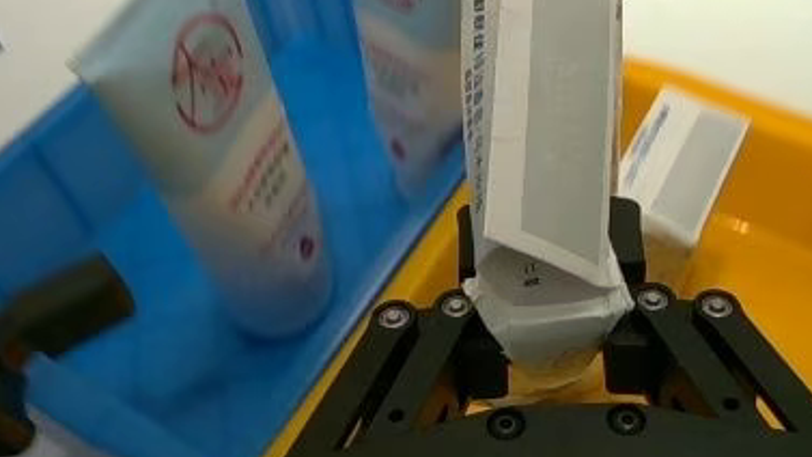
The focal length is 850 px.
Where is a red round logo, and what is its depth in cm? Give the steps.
Position in the image: (207, 57)
Edge pixels: (207, 14), (207, 132)
Size in the image = 132 − 14 = 118 px
True size ≈ 3.8 cm
Distance from the camera = focal length × true size / size in the image = 850 × 3.8 / 118 = 27.4 cm
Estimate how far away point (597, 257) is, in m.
0.145
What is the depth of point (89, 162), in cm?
38.9
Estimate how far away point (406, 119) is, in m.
0.350
